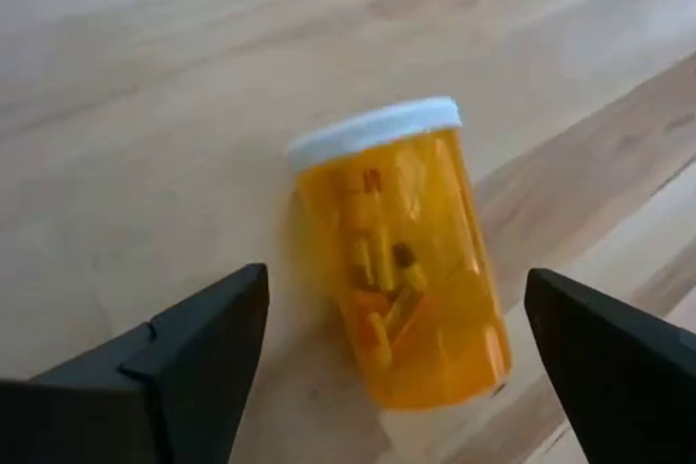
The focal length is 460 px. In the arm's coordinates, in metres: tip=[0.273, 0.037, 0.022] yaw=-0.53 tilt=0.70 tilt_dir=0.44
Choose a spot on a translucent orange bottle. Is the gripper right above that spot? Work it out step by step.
Translucent orange bottle: pixel (380, 164)
Where the gripper would land: (405, 290)
Gap right in the picture ≈ -0.012 m
Gap up in the picture ≈ 0.027 m
Picture right, in the arm's axes = (cos(yaw), sin(yaw)) = (cos(-0.53), sin(-0.53)) = (0.863, -0.506)
Picture up, in the arm's axes = (-sin(yaw), cos(yaw)) = (0.506, 0.863)
Move = gap right * picture right + gap up * picture up = -0.012 * (0.863, -0.506) + 0.027 * (0.506, 0.863) = (0.003, 0.029) m
Target = tip + move = (0.273, 0.037) + (0.003, 0.029) = (0.276, 0.066) m
Distance to move = sqrt(0.003^2 + 0.029^2) = 0.029 m
Lined up (within 0.02 m)? 0.029 >= 0.02, so no
